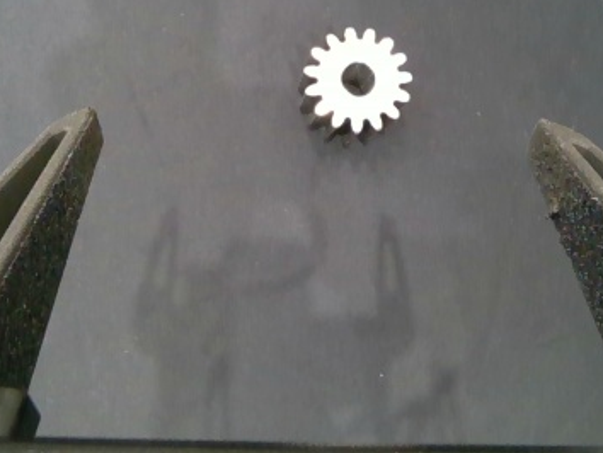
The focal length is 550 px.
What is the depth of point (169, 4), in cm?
28.3
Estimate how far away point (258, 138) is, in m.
0.28
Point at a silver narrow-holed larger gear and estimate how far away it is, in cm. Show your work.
Position in the image: (355, 75)
Edge pixels: (356, 33), (356, 135)
Apparent span = 135 - 33 = 102 px
Actual span: about 4.7 cm
Distance from the camera = focal length * actual span / apparent span = 550 * 4.7 / 102 = 25.3 cm
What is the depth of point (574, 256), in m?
0.11
